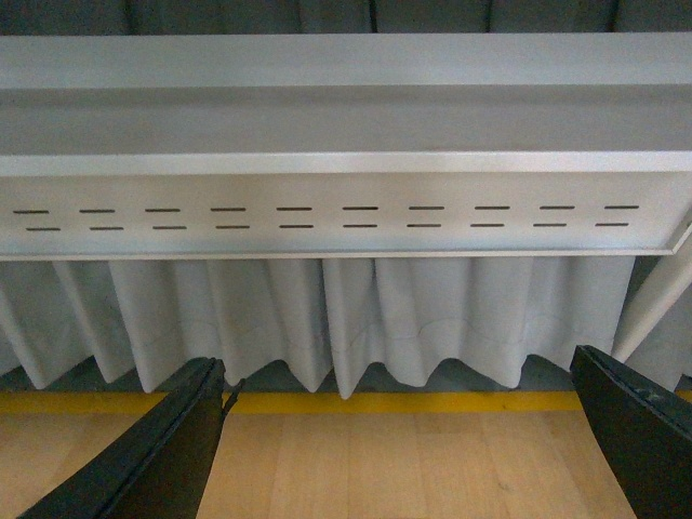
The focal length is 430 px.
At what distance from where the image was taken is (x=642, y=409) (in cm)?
7.7

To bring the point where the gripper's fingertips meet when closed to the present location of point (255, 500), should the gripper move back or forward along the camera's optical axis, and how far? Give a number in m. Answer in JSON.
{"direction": "forward", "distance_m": 0.562}

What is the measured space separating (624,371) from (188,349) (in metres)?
0.808

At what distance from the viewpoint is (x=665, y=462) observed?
0.074 m

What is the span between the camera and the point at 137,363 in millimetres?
714

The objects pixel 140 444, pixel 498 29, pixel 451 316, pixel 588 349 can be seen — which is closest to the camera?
pixel 140 444

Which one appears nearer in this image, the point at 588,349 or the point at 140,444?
the point at 140,444

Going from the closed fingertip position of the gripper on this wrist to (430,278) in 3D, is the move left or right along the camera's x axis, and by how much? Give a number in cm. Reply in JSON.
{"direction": "right", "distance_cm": 13.5}

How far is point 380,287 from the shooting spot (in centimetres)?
71.0

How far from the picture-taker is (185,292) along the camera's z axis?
759 millimetres

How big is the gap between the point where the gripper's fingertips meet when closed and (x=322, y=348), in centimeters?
61.9

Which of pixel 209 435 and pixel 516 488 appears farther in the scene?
pixel 516 488

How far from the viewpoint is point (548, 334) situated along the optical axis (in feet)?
2.540

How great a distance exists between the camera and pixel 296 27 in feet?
1.819

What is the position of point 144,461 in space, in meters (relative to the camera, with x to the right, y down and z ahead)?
(-0.032, 0.032, 0.068)

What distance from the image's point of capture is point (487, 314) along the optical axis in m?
0.730

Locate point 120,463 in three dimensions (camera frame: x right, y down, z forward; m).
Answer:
(-0.036, 0.032, 0.068)

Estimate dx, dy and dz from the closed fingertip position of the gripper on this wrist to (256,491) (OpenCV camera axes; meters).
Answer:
(-0.150, 0.337, 0.576)

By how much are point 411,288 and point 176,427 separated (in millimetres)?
665

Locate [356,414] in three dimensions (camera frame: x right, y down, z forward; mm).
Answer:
(18, 280, 802)

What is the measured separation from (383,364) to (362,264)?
24.6 centimetres

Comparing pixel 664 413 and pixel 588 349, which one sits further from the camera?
pixel 588 349

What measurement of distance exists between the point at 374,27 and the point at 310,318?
1.414ft

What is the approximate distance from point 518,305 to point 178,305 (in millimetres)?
583

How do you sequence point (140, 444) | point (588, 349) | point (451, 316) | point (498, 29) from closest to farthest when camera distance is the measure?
point (140, 444)
point (588, 349)
point (498, 29)
point (451, 316)

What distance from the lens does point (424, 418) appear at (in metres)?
0.794

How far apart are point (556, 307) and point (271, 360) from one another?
0.504 meters
